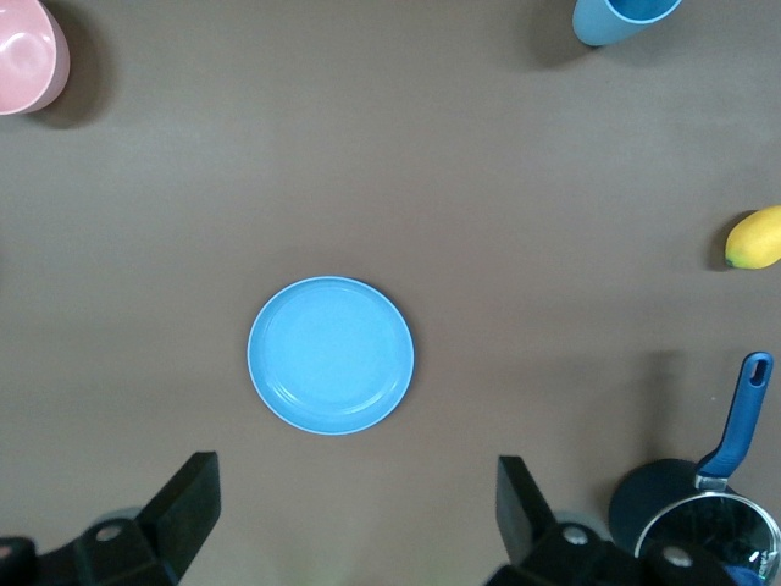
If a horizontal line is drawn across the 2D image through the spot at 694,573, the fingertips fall above it.
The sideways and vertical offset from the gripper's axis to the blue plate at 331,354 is 6 centimetres left and 6 centimetres down.
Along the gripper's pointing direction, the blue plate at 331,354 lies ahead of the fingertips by 41 centimetres.
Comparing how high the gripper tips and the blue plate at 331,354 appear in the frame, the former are lower.
